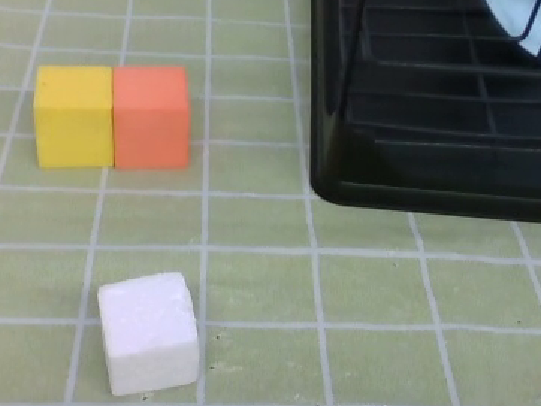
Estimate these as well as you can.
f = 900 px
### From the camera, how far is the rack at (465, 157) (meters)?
0.436 m.

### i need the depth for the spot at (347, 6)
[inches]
21.2 in.

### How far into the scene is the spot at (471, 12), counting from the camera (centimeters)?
57.8 cm.

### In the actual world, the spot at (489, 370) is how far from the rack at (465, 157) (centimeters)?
11.2 cm.

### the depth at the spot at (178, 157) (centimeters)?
45.4 cm.

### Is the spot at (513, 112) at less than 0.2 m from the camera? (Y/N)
N.

